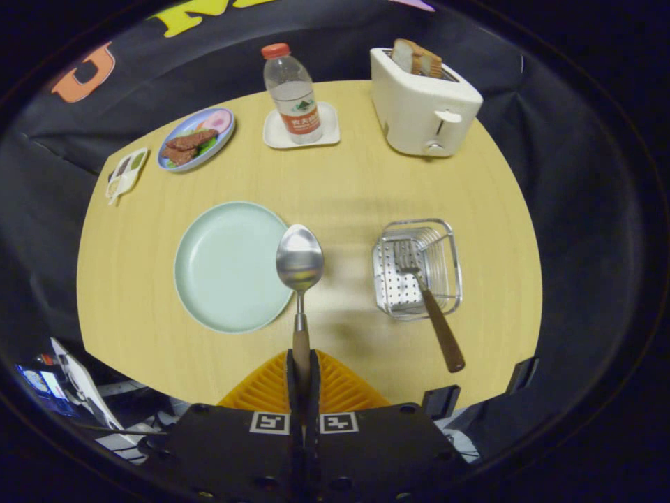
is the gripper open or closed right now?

it's closed around the handle of a utensil.

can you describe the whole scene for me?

a gripper is holding a spoon over a light wooden table. on the table there's a pale green plate, a wire basket with a fork in it, a white toaster with bread, a plastic bottle on a small white dish, and a plate of food. dark fabric surrounds the table, with some colorful letters on it at the top.

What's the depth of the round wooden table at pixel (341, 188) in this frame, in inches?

Its depth is about 12.9 inches.

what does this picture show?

a gripper's view of a wooden table set with a plate, a basket, a toaster, a bottle and some food, with a spoon held in the gripper.

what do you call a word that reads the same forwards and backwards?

a palindrome

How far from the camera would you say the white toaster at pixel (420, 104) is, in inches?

I'd estimate 7.8 inches.

